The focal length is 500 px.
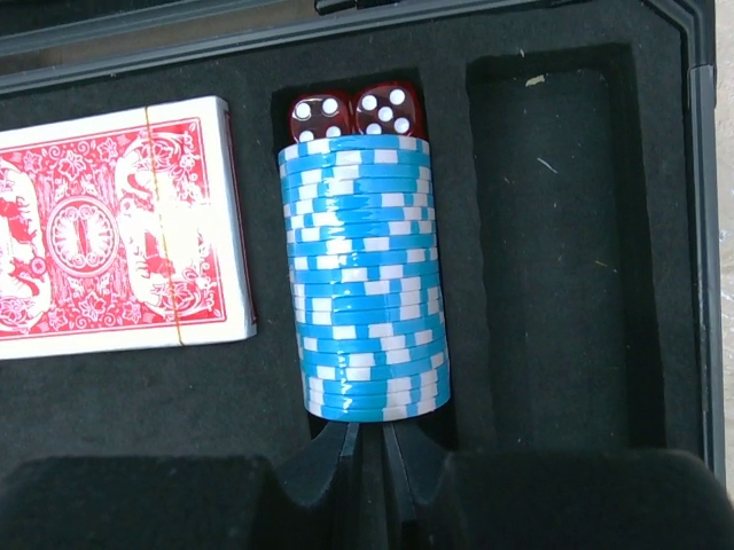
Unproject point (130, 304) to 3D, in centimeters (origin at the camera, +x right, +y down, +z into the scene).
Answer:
(-6.6, 0.8, 13.9)

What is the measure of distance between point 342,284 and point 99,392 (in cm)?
8.9

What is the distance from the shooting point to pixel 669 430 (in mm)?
125

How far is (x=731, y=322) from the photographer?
0.546 ft

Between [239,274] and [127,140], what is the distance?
0.153ft

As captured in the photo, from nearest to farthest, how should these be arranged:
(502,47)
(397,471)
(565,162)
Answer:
(397,471) < (502,47) < (565,162)

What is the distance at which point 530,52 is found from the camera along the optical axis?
0.121 m

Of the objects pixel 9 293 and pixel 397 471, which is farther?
pixel 9 293

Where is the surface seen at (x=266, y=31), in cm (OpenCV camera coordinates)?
(-2.6, -6.4, 13.1)

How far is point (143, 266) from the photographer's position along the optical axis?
5.41 inches

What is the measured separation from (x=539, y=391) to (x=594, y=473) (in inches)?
4.90

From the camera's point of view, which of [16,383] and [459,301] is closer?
[459,301]

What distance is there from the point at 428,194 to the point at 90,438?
125 millimetres

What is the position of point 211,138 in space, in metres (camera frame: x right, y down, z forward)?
(-0.040, -0.036, 0.130)

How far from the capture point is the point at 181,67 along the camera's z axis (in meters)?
0.137

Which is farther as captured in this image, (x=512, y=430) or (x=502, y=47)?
(x=512, y=430)

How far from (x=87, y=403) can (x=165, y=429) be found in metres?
0.026

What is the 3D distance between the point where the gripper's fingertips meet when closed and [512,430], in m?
0.045

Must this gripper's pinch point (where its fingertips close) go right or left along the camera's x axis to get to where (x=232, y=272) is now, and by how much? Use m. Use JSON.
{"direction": "left", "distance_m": 0.037}

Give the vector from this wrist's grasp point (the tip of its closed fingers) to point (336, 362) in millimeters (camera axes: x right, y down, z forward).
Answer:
(-8, -17, -30)

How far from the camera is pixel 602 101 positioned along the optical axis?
0.138 meters

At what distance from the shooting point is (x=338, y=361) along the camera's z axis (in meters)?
0.116

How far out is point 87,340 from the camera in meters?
0.143

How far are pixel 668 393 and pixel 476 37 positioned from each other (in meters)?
0.102

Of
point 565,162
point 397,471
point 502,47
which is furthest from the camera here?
point 565,162

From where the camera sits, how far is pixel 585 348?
146mm
